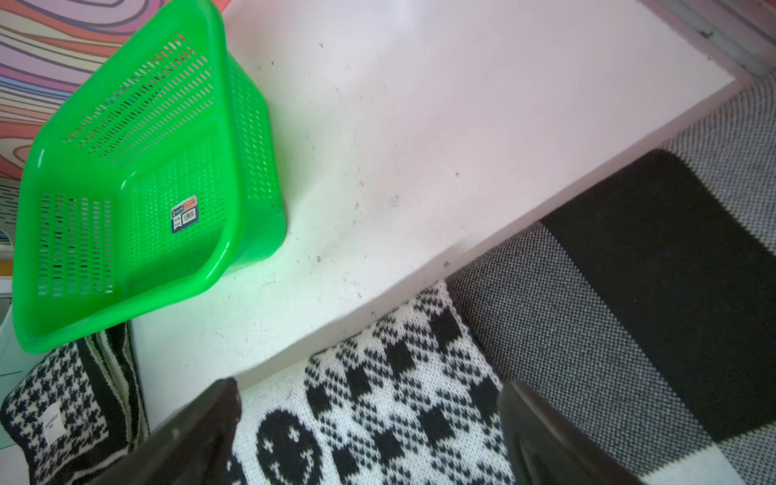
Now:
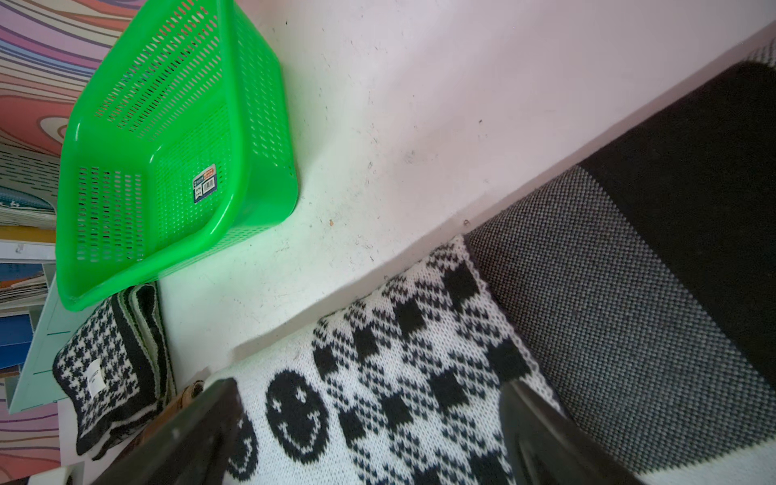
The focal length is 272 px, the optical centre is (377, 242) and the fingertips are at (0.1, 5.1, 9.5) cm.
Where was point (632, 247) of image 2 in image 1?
[584, 294]
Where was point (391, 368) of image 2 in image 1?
[384, 406]
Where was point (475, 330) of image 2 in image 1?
[459, 370]
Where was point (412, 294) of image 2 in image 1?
[401, 336]
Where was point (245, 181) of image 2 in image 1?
[242, 224]
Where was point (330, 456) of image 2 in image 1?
out of view
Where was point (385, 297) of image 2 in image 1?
[376, 338]
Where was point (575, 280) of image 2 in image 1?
[541, 321]
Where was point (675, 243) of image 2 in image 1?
[617, 291]
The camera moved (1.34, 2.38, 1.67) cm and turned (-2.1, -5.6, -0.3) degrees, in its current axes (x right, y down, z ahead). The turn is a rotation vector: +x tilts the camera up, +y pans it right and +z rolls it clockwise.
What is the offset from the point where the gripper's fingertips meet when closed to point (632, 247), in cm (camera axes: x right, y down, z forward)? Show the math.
Match in image 1: (584, 294)
Lens distortion: small, but non-square pixels can throw off triangulation
Depth: about 14.7 cm
Right of the camera = (x - centre x) * depth / focal length = (632 - 377) * 14.7 / 272 = 13.8 cm
Down from the camera = (y - centre y) * depth / focal length = (247 - 242) * 14.7 / 272 = 0.3 cm
From the fingertips = (right, down, depth) - fingertips = (13.8, 0.3, 14.7) - (0.1, 5.1, 9.5) = (13.7, -4.8, 5.2) cm
Between the fingers? no
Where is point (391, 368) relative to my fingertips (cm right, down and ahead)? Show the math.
Match in image 1: (384, 406)
Lens distortion: small, but non-square pixels can throw off triangulation
Depth: about 17.8 cm
Right of the camera: about 0.9 cm
Down from the camera: about 7.7 cm
From the fingertips = (right, down, depth) - fingertips = (0.9, 7.7, 17.8) - (0.1, 5.1, 9.5) = (0.8, 2.6, 8.3) cm
Between the fingers? no
